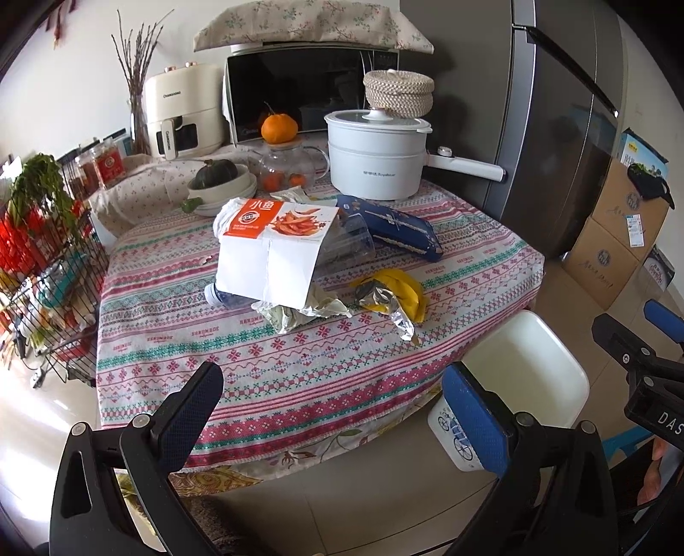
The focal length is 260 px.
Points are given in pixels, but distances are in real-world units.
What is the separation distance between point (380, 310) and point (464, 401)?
0.785 ft

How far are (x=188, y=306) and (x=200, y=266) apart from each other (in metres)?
0.091

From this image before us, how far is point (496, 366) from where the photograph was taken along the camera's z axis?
1.584 feet

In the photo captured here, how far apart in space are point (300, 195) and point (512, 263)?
431 millimetres

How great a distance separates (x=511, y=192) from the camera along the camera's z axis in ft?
1.680

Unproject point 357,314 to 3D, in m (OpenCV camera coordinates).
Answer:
(0.028, 0.033, 0.334)

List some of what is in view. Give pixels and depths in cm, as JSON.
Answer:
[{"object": "orange-and-white snack carton", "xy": [274, 248], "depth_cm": 26.3}, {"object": "yellow foil wrapper", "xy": [398, 291], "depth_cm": 31.6}, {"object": "white electric pot", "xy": [372, 158], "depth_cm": 45.6}, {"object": "table", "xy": [299, 368], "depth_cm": 27.9}]

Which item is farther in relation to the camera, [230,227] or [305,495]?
[305,495]

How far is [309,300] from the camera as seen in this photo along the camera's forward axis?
10.43 inches

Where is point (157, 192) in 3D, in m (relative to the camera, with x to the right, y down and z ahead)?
(-0.473, -0.256, 0.550)

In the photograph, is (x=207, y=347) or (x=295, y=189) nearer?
(x=207, y=347)

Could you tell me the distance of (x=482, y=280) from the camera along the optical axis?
0.374m

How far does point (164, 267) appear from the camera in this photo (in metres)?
0.400

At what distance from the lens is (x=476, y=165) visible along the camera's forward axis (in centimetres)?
49.5

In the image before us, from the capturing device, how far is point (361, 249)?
0.318m

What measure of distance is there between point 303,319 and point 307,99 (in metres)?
0.556

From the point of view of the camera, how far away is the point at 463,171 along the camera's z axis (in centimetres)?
51.1

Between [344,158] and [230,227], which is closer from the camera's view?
[230,227]
